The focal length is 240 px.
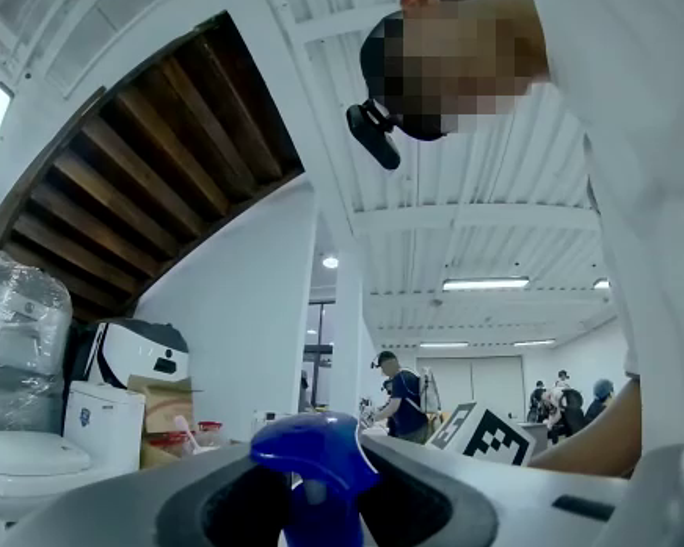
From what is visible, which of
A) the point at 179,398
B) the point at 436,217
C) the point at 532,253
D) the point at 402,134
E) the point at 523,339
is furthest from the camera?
the point at 523,339

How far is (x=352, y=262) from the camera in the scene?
259.3 cm

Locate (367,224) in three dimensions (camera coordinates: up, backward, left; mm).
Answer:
(500, -2465, -265)

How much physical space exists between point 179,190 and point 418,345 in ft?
15.097

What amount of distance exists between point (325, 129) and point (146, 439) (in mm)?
2008

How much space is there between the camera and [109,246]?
4.358 feet

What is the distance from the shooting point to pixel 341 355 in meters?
2.073

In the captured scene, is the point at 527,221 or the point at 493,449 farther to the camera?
the point at 527,221

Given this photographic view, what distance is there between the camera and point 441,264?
10.608ft

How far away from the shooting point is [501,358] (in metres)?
4.736

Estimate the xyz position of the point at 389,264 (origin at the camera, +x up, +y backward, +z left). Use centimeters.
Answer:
(13.9, -332.1, -66.3)

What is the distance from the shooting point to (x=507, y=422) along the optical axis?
0.490ft

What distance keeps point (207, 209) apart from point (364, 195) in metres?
1.407

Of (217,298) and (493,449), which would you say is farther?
(217,298)

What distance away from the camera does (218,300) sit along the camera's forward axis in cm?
157.1

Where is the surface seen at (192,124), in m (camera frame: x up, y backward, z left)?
(0.993, -1.271, 0.910)

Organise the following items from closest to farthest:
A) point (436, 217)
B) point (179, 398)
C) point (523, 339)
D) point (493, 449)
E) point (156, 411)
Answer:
point (493, 449), point (156, 411), point (179, 398), point (436, 217), point (523, 339)

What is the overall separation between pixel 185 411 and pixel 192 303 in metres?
0.923

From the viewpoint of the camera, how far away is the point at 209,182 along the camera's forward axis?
1.620m

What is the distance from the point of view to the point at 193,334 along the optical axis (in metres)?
1.462

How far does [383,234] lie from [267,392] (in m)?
2.157

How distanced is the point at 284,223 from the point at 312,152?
561 mm

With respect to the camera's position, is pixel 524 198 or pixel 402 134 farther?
pixel 524 198
